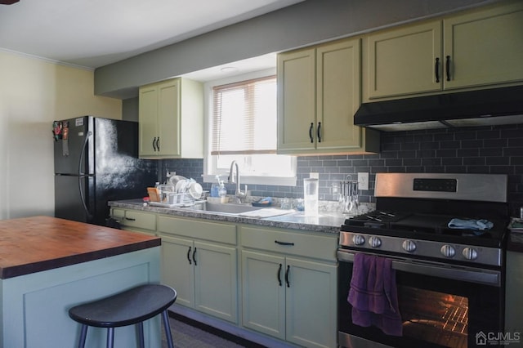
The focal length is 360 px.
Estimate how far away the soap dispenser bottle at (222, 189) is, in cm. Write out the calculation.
Edge pixels: (221, 180), (222, 196)
True size ≈ 15.4 cm
Size in the image = √((222 − 221)² + (196 − 180)²) = 16 px
Distance = focal length × true size ÷ size in the image = 360 × 15.4 ÷ 16 = 346.5 cm
